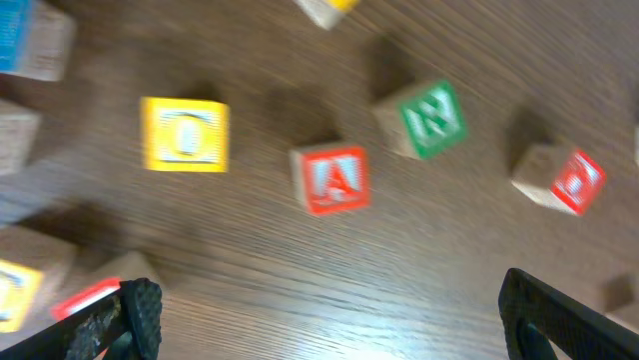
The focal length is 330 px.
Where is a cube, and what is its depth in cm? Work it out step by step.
Location: (417, 114)
Edge pixels: (386, 137), (459, 104)
Apparent size = √((459 - 386)² + (137 - 104)²) = 80 px
Physical size ≈ 4.1 cm
Distance = focal length · physical size / apparent size = 330 · 4.1 / 80 = 16.9 cm
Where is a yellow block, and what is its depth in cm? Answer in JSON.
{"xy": [21, 279], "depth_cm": 13.3}
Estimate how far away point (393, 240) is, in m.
0.203
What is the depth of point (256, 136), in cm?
17.3
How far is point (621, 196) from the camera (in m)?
0.242
